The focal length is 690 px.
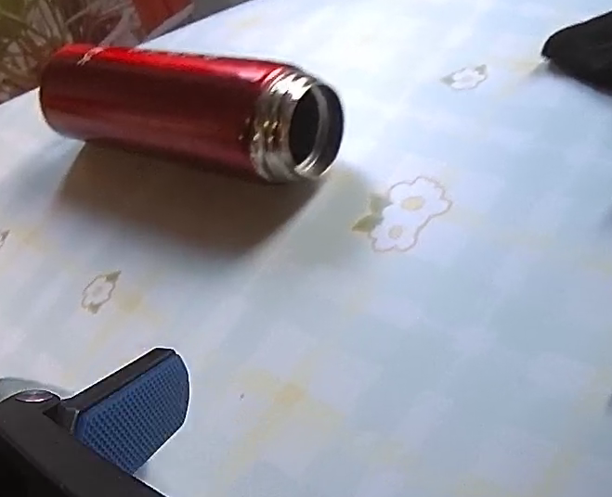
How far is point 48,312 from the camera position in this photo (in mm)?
355

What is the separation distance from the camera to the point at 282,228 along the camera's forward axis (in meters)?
0.336

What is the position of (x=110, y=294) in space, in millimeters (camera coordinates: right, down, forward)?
(-101, 24, 348)

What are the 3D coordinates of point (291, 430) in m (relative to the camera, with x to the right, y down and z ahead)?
(-0.007, 0.071, 0.266)

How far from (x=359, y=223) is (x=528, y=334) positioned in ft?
0.328

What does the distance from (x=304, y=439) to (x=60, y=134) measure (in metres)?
0.269

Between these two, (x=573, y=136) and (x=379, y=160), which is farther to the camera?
(x=379, y=160)

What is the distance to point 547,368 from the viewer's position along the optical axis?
24.4 centimetres

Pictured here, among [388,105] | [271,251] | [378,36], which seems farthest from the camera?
[378,36]

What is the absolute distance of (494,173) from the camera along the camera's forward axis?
1.025 feet

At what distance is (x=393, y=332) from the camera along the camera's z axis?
0.910 ft

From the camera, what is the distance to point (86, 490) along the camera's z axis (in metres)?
0.073

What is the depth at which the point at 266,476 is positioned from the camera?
0.841ft

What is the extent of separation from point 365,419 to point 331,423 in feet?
0.045

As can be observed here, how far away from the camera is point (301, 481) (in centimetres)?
25.1

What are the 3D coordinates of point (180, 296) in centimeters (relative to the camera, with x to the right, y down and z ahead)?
(-6.1, 2.3, 33.0)

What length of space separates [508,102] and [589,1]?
4.11 inches

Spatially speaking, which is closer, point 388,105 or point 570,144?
point 570,144

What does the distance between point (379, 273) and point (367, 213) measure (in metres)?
0.036

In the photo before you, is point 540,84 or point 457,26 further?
point 457,26

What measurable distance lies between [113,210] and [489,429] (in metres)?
0.248

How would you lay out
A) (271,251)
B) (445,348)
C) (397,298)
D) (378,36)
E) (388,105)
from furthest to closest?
(378,36), (388,105), (271,251), (397,298), (445,348)

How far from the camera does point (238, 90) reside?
32.1 centimetres
